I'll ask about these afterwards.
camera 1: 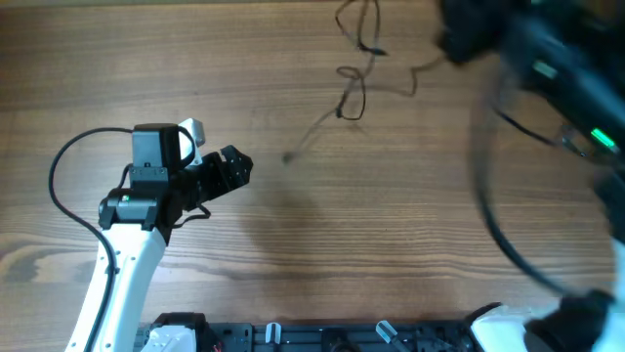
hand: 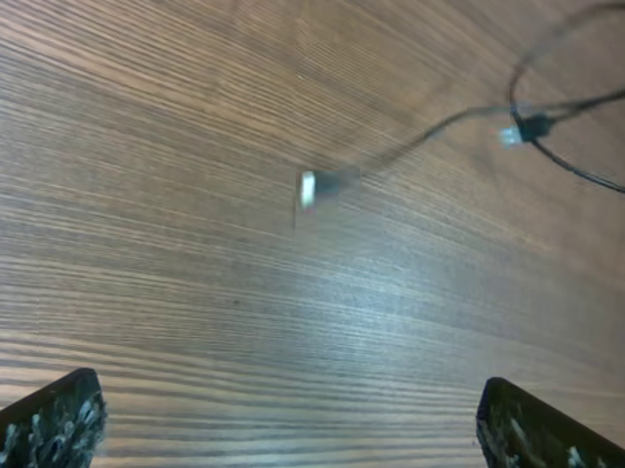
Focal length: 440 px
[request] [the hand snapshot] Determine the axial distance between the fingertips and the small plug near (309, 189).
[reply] 183mm
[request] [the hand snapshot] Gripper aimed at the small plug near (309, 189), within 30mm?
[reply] yes
